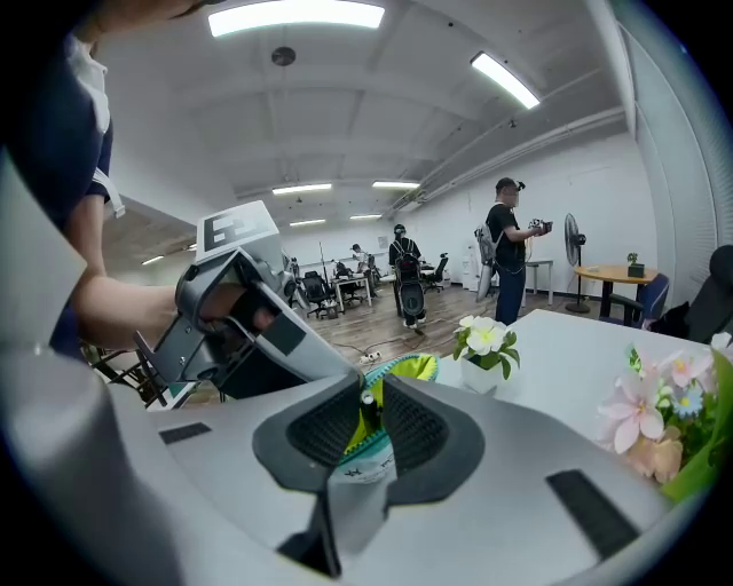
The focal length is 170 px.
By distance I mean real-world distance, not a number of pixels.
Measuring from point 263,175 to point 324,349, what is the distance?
454.6 centimetres

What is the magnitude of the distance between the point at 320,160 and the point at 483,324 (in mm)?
4253

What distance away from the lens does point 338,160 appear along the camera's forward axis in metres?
3.281

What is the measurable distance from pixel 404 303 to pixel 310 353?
2.423 m

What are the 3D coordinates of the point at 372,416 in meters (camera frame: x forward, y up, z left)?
(0.099, -0.082, -0.001)

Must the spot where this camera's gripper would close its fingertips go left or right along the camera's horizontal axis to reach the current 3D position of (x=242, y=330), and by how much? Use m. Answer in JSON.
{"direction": "left", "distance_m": 0.084}

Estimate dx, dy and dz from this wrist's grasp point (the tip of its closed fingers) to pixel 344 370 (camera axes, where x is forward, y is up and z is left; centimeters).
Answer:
(0.8, -0.3, 1.2)

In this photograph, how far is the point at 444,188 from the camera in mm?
3963

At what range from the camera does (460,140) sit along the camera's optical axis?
2.739 metres

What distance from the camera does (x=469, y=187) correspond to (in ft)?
11.611

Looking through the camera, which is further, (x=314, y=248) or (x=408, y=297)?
(x=314, y=248)

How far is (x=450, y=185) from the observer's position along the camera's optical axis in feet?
12.413

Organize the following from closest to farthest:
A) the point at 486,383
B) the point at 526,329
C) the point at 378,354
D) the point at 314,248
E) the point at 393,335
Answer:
the point at 486,383
the point at 526,329
the point at 378,354
the point at 393,335
the point at 314,248

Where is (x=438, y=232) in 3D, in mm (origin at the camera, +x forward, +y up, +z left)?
(4934, 1769, -2049)

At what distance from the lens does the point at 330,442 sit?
0.235 ft

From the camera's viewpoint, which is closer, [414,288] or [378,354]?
[378,354]

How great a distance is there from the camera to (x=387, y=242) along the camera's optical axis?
601.6 cm

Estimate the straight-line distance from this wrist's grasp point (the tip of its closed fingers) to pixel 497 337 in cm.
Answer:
24.5

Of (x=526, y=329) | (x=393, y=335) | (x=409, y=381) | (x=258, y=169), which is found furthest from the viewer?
(x=258, y=169)

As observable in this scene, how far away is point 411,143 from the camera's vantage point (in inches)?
116.19

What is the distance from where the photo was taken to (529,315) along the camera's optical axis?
1.751ft

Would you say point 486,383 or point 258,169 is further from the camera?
point 258,169

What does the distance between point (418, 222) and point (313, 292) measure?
4151mm

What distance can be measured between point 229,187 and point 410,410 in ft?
16.208

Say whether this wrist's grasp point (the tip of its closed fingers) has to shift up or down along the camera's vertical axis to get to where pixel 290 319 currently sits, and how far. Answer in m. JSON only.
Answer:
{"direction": "up", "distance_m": 0.033}

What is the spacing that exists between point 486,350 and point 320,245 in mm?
6091

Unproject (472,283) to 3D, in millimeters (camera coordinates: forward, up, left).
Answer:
(3943, 190, -2525)
